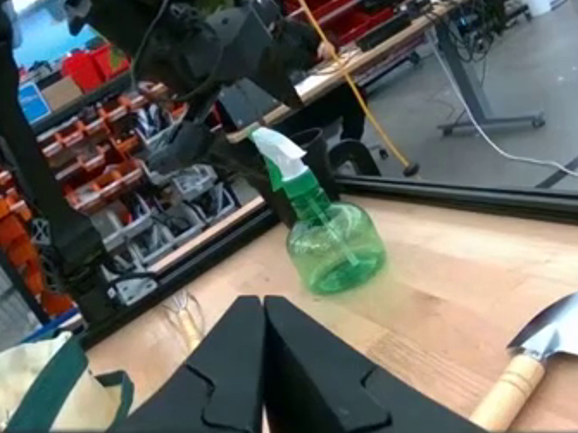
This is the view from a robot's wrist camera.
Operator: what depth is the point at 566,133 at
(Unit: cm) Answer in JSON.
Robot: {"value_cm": 283.4}
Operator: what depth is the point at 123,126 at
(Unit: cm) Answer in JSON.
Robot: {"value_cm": 240.5}
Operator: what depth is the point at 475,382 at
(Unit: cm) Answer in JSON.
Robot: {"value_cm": 36.0}
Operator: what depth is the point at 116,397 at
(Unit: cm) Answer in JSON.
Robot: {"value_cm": 33.2}
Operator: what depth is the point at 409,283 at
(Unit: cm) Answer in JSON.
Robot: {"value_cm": 50.0}
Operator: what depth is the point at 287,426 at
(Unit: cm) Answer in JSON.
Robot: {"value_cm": 8.2}
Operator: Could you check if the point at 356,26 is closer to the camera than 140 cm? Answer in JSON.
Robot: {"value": false}
